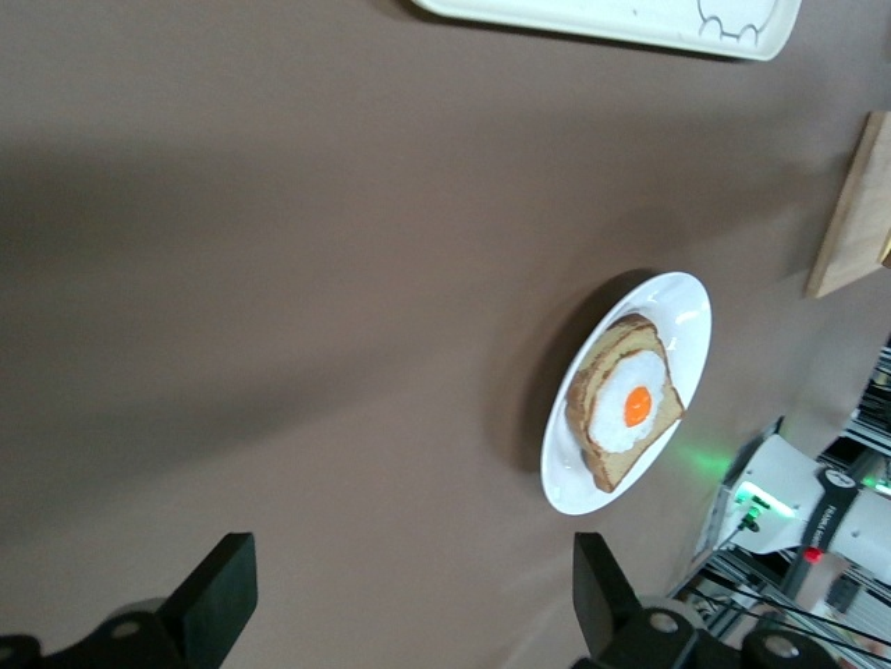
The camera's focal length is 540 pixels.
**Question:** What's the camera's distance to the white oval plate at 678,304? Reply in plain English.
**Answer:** I'd estimate 45.2cm.

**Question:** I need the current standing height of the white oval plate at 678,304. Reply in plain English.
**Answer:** It stands 3.2cm high.

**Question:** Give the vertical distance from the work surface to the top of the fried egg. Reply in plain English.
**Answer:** Its top is 4.3cm up.

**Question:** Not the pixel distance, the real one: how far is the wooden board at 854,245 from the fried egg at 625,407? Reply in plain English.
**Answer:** Around 56.1cm, point to point.

